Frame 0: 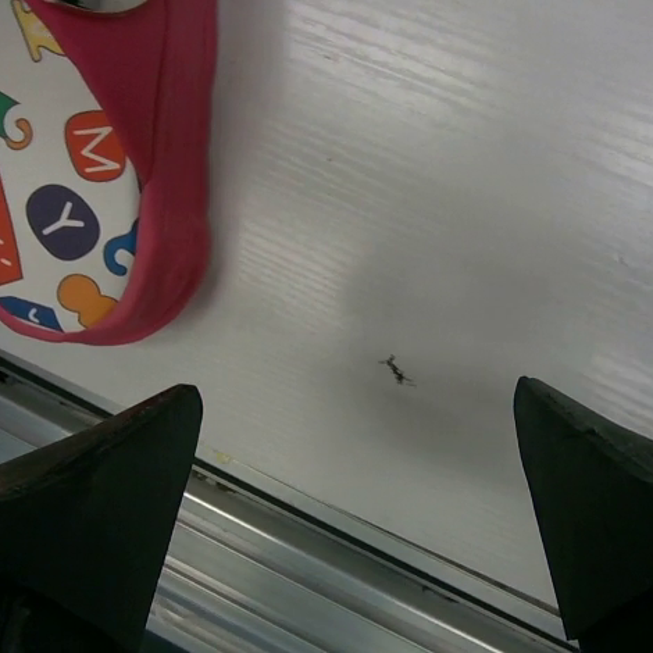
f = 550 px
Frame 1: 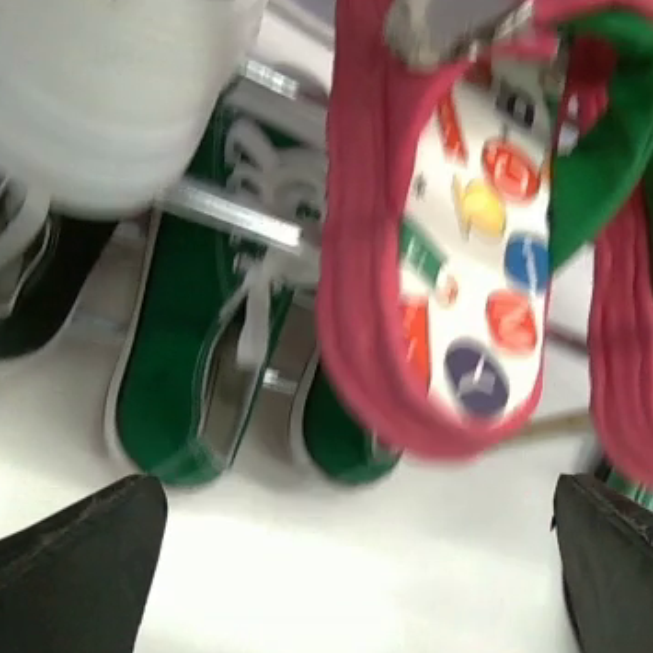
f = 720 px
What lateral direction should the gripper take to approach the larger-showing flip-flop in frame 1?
Right
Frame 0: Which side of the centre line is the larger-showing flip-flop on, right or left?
Left
